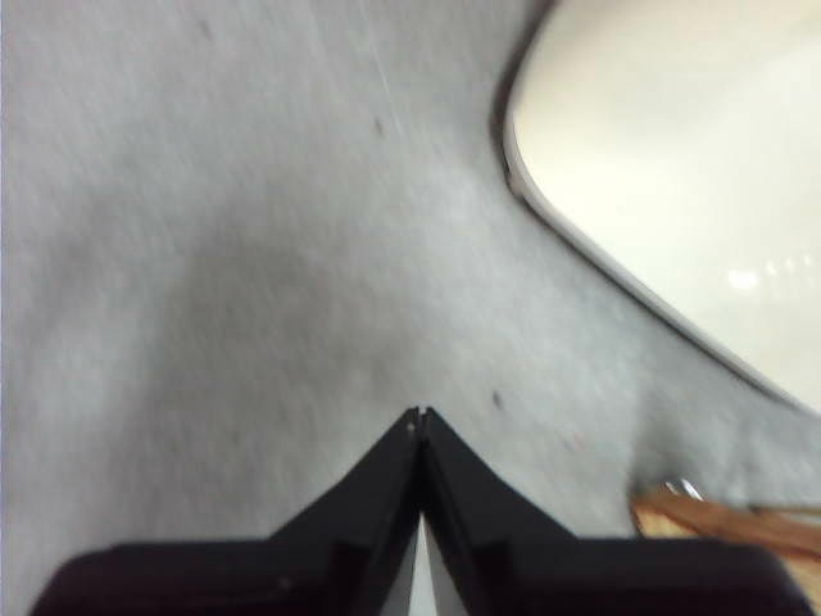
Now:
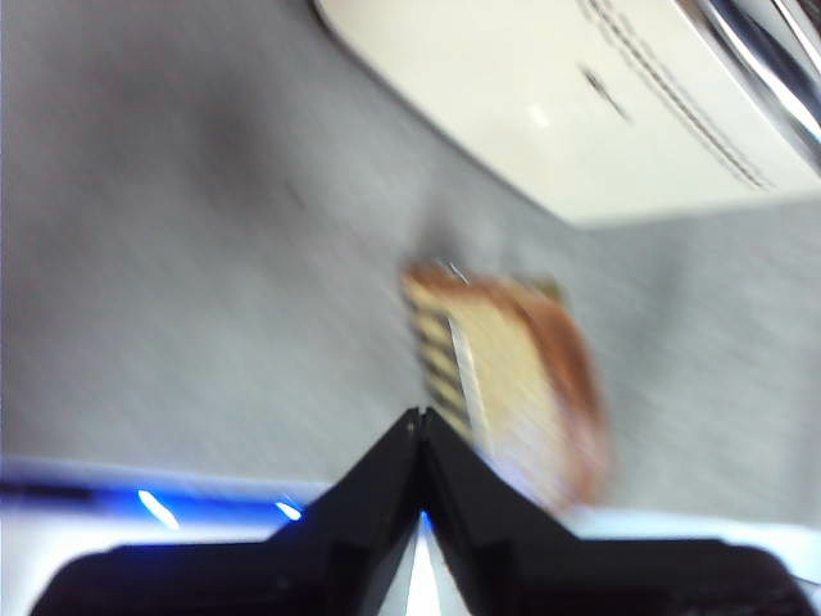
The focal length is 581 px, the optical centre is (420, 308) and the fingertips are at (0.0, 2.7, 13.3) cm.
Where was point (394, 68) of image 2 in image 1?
[597, 234]
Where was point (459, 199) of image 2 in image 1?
[683, 393]
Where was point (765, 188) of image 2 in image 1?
out of view
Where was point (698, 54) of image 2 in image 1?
out of view
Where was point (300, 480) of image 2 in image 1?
out of view
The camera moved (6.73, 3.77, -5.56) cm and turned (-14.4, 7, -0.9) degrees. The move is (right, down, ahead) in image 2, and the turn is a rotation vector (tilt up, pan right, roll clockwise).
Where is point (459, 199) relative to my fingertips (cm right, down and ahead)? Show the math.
In image 1: (683, 393)
Lens distortion: small
Without the rotation = (683, 393) rotated by (14.4, -7, 0.9) degrees = (600, 249)
Disparity in x = 600 - 459 = 141 px
Pixels from centre = 600 - 420 = 180 px
Depth = (focal length * move right - pixels from centre * move ahead) / disparity = (581 * 6.73 - 180 * (-5.56)) / 141 = (3910.13 - (-1000.8)) / 141 = 4910.93 / 141 = 34.8 cm
Right of the camera = (x - centre x) * depth / focal length = (459 - 420) * 34.8 / 581 = 2.3 cm
Down from the camera = (y - centre y) * depth / focal length = (199 - 308) * 34.8 / 581 = -6.5 cm
From the fingertips = (right, down, depth) - fingertips = (2.3, -6.5, 34.8) - (0.0, 2.7, 13.3) = (2.3, -9.2, 21.5) cm
If I closed now, would that point be between the fingertips? no
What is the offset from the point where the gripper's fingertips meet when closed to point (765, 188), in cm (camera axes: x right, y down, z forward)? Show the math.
In image 1: out of view, so can't triangulate
Estimated depth: about 26.9 cm
Right of the camera: about 15.8 cm
Down from the camera: about -5.6 cm
From the fingertips = (right, down, depth) - fingertips = (15.8, -5.6, 26.9) - (0.0, 2.7, 13.3) = (15.8, -8.3, 13.6) cm
If I closed now, would that point be between the fingertips? no
